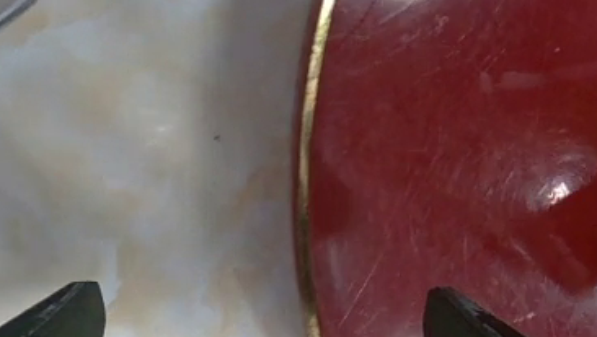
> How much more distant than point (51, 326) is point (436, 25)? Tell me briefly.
That's about 2.1 inches.
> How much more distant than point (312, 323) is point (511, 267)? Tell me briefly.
That's about 1.1 inches.
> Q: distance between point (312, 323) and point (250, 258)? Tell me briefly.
0.8 inches
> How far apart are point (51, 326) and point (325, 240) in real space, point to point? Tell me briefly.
My estimate is 2.9 inches.
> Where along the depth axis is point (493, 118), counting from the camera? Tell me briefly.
Roughly 7.1 inches from the viewpoint.
